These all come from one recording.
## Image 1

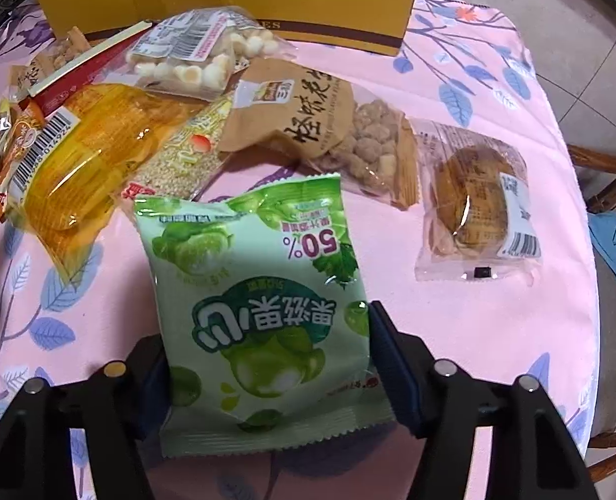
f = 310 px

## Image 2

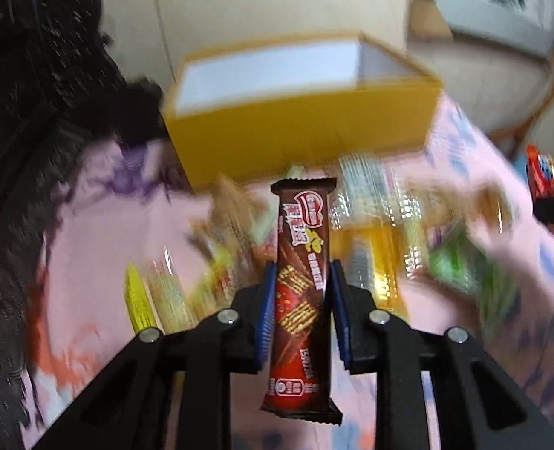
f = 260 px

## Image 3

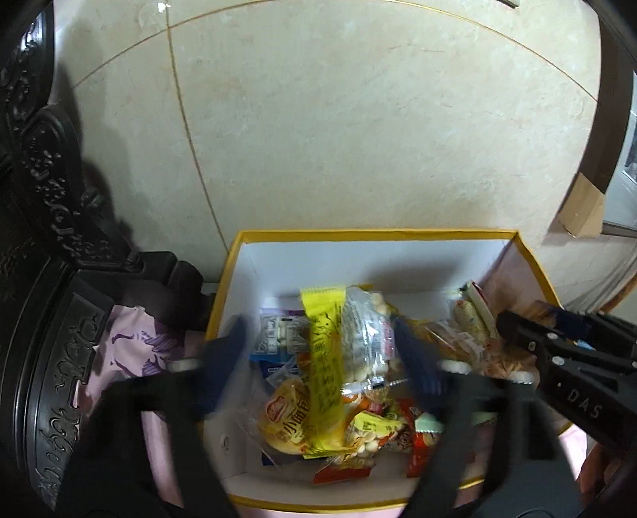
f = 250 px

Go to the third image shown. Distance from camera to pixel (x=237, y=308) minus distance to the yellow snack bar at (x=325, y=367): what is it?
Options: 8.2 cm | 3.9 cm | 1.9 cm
3.9 cm
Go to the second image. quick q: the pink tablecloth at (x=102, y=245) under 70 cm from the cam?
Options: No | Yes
Yes
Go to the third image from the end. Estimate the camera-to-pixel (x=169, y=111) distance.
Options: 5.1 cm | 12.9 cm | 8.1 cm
12.9 cm
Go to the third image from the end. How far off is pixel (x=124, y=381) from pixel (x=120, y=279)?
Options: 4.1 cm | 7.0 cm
7.0 cm
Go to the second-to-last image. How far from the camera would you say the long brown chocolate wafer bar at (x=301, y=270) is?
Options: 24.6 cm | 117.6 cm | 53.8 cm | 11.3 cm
11.3 cm
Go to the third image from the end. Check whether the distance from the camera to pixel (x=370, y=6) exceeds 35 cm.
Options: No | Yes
No
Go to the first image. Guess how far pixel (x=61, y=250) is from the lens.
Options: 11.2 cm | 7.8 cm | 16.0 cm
11.2 cm
